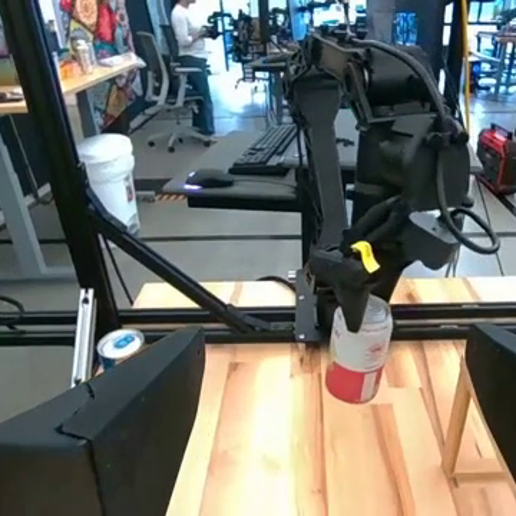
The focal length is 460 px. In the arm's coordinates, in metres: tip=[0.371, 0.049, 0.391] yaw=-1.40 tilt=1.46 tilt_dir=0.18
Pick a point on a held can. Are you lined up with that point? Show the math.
Held can: pixel (359, 357)
Spot straight below the gripper: below the picture
Gap right in the picture ~ 0.051 m
Gap up in the picture ~ 0.324 m
Picture right, in the arm's axes = (cos(yaw), sin(yaw)) = (cos(-1.40), sin(-1.40)) = (0.170, -0.985)
Picture up, in the arm's axes = (-sin(yaw), cos(yaw)) = (0.985, 0.170)
Move = gap right * picture right + gap up * picture up = 0.051 * (0.170, -0.985) + 0.324 * (0.985, 0.170) = (0.328, 0.005) m
Target = tip + move = (0.371, 0.049) + (0.328, 0.005) = (0.699, 0.054) m
Length of the move = sqrt(0.328**2 + 0.005**2) = 0.328 m
Lined up (within 0.02 m)? 0.328 >= 0.02, so no
